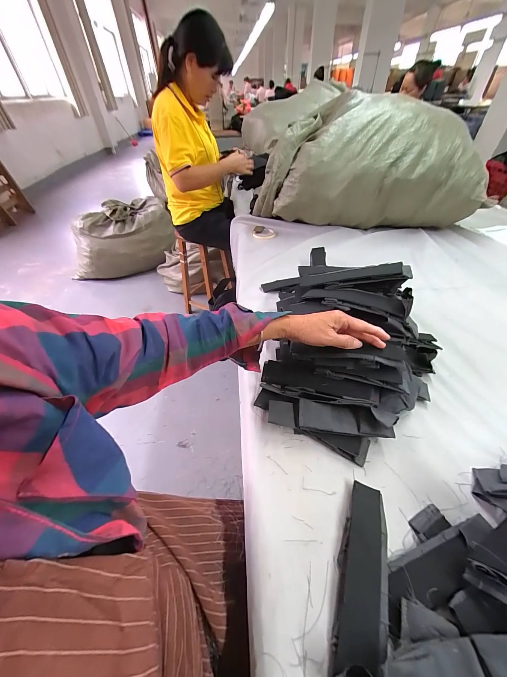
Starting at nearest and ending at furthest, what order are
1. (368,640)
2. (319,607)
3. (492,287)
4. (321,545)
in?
(368,640)
(319,607)
(321,545)
(492,287)

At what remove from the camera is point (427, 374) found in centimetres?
50.3

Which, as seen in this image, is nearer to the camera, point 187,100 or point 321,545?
point 321,545

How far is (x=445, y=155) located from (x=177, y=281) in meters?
1.621

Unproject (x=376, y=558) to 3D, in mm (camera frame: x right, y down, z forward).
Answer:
(146, 262, 300)

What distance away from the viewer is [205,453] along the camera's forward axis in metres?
1.131

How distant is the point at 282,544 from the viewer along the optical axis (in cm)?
32.4

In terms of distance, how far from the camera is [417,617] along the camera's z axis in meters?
0.264

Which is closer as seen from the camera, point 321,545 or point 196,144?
point 321,545

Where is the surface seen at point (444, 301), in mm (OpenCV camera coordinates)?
(520, -101, 683)

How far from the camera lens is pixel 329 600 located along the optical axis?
289mm

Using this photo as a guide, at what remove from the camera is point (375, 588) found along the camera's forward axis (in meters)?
0.282

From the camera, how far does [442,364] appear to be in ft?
1.753

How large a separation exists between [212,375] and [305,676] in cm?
120.6

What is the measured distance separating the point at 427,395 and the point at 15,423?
1.825 feet

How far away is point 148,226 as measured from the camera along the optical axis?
84.00 inches

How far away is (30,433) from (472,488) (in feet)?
1.735

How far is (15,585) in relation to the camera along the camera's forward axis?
4.98 inches

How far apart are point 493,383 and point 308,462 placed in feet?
1.391

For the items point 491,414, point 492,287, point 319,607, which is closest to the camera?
point 319,607

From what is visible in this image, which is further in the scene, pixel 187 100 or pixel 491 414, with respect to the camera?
pixel 187 100

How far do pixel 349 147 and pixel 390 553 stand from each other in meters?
1.092

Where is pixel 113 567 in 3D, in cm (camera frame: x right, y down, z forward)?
(-9.3, 15.3, 16.8)
